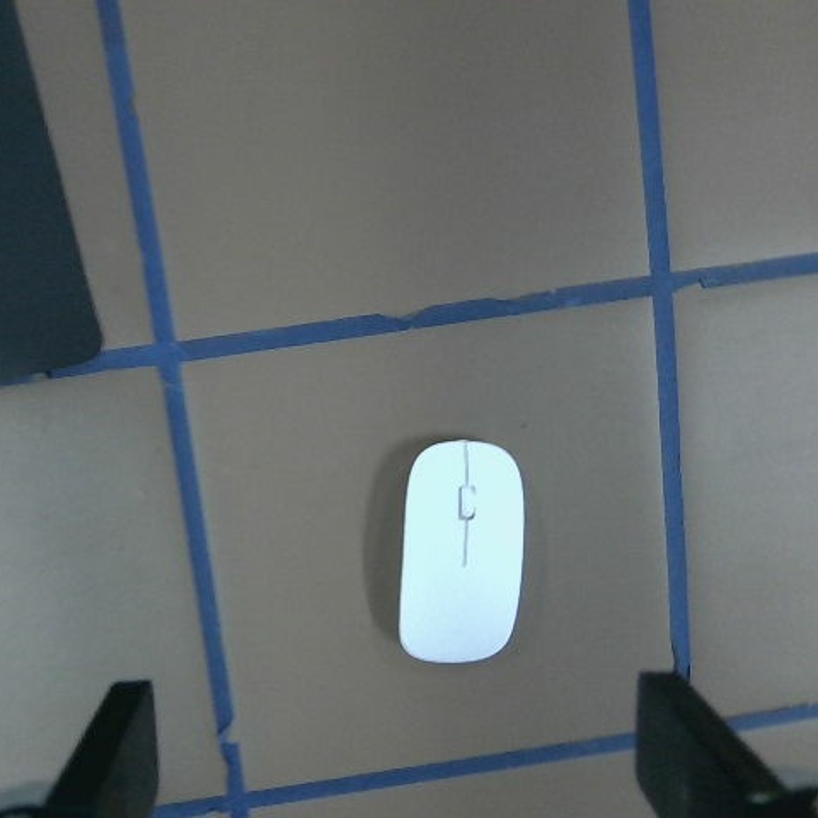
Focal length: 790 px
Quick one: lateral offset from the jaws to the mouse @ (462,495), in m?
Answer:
Right 0.049 m
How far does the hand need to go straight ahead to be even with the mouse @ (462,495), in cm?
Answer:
~21.5 cm
